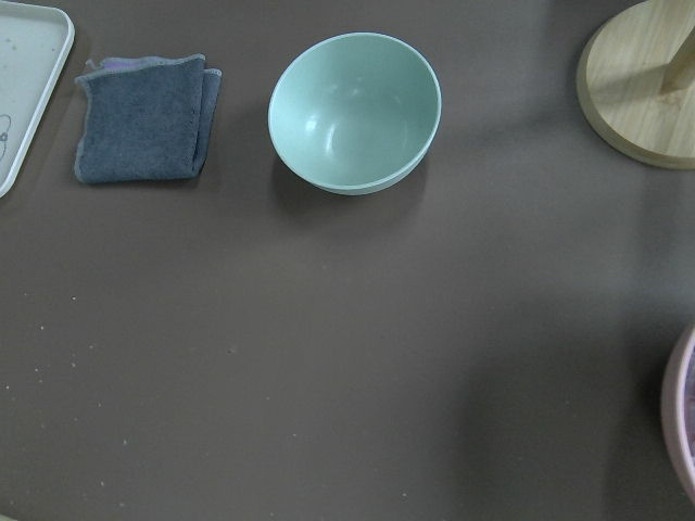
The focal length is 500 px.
1. The surface at (245,204) to the surface at (86,130), how far? Report lengths in millimetres.
About 184 mm
2. what depth is the surface at (494,304) at
Report lengths in millimetres.
About 386 mm
3. Depth estimate for the surface at (86,130), please. Report lengths in millimetres.
About 484 mm
4. Compute the norm of the vector from the surface at (567,48) to the surface at (494,304). Report lengths in millimetres.
About 231 mm
5. Please report the distance between the lens and the surface at (502,103). Report lengths in millimetres.
About 425 mm
6. The surface at (263,356) is less than 200 mm from camera, true? True or false?
False
7. What is the depth value of the surface at (416,190)? Report lengths in millimetres.
About 419 mm
8. Estimate the camera's range to the surface at (245,204). Report lengths in millimetres.
About 444 mm
